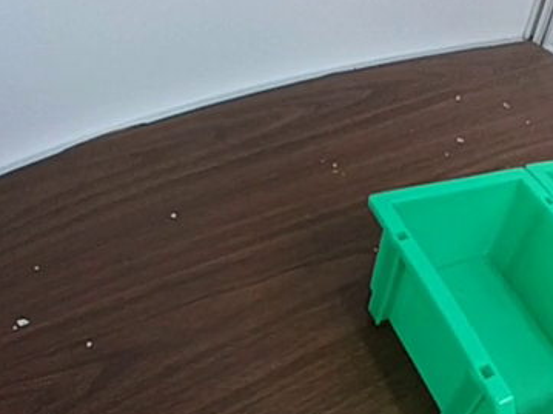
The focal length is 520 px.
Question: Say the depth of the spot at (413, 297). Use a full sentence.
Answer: Seen from the camera, the spot at (413, 297) lies at a depth of 0.279 m.

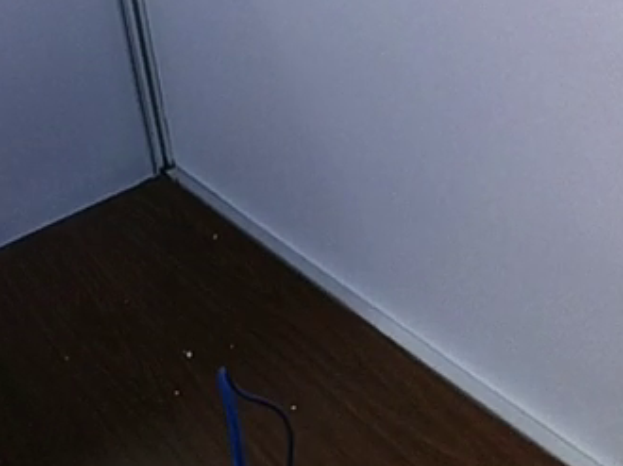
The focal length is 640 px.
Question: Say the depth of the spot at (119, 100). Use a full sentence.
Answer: Seen from the camera, the spot at (119, 100) lies at a depth of 0.954 m.

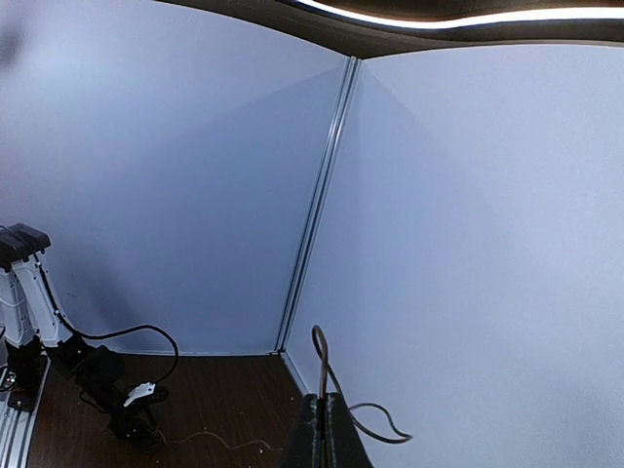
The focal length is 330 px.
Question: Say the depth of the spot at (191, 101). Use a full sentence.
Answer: Seen from the camera, the spot at (191, 101) lies at a depth of 0.723 m.

